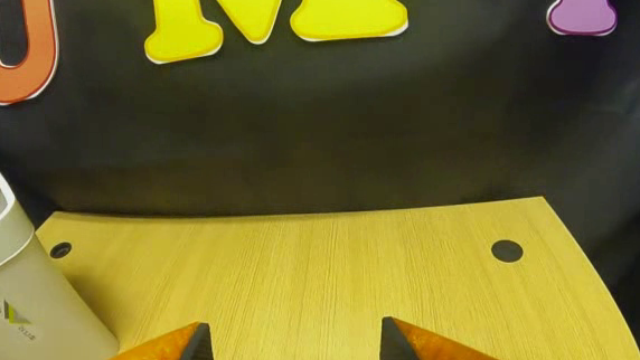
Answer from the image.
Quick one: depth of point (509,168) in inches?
22.5 inches.
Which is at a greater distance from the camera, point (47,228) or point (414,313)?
Point (47,228).
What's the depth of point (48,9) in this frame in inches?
15.8 inches.
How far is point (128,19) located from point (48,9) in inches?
7.1 inches.
